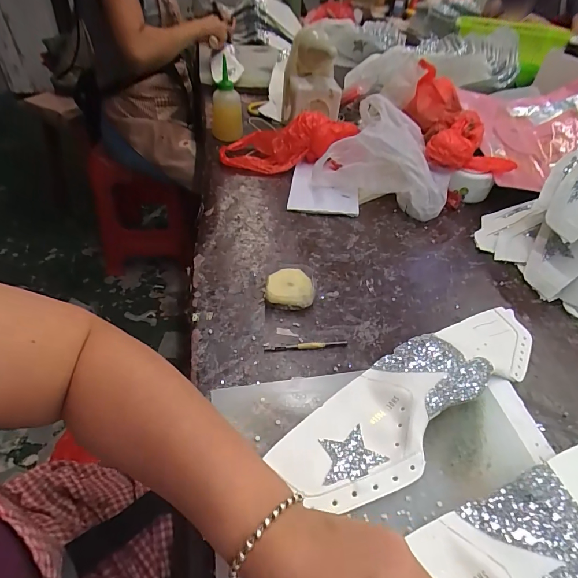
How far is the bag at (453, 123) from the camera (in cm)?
71.6
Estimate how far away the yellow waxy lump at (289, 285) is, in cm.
48.9
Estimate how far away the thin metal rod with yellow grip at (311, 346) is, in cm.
43.8
